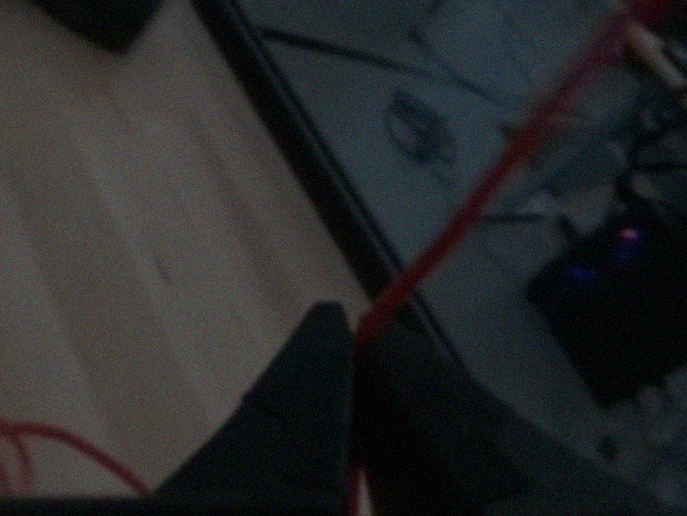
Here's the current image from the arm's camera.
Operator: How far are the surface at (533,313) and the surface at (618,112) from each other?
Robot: 0.72 m
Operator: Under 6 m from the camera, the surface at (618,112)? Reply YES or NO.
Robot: YES
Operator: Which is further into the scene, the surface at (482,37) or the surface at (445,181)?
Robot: The surface at (482,37)
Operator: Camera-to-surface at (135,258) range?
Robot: 0.30 m
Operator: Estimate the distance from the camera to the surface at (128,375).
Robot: 0.27 m
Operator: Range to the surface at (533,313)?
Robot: 2.46 m
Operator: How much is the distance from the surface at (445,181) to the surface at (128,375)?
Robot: 2.40 m
